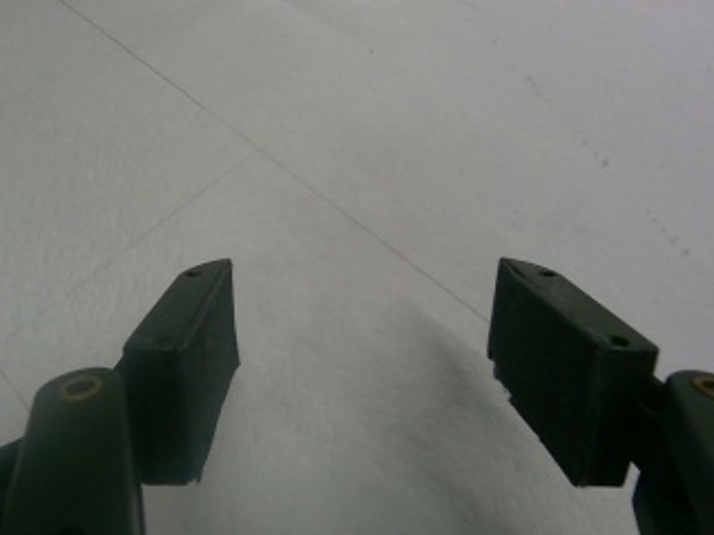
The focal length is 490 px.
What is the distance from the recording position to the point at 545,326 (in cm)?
7.8

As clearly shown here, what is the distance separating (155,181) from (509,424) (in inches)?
4.72

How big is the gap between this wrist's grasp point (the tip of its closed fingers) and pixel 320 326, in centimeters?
1.9

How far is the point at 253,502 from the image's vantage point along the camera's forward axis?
105mm

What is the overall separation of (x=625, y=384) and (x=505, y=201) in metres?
0.092

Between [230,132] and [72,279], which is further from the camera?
[230,132]

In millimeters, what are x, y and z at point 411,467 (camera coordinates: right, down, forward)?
(12, 45, 111)

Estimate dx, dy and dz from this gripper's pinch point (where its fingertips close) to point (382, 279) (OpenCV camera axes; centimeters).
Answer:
(0.7, -0.3, 2.1)

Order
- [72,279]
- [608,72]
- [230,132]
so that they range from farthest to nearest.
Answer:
[608,72] → [230,132] → [72,279]

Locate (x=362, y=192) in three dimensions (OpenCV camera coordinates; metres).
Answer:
(0.001, -0.023, 0.148)

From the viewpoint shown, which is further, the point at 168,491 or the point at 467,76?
the point at 467,76

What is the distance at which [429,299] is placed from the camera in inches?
5.20

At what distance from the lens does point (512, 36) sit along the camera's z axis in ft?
0.618

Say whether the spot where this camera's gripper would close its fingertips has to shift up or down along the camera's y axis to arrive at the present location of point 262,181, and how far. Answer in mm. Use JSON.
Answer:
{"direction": "up", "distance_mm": 33}

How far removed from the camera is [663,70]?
0.605ft

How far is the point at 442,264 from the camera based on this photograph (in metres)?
0.138

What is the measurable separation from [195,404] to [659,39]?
214 millimetres

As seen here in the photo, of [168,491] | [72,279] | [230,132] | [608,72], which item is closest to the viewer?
[168,491]

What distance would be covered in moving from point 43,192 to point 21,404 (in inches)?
2.54

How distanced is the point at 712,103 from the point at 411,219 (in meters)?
0.120

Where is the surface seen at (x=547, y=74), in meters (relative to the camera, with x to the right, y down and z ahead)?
(0.068, -0.070, 0.179)

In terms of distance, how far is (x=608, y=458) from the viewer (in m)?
0.069

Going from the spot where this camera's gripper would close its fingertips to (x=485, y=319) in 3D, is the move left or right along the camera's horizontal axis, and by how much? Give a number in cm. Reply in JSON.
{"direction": "right", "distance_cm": 3.3}

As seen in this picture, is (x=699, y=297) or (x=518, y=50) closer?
(x=699, y=297)

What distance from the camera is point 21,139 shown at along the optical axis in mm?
149

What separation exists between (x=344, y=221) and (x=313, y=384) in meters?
0.049

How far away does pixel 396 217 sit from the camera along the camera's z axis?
0.144m
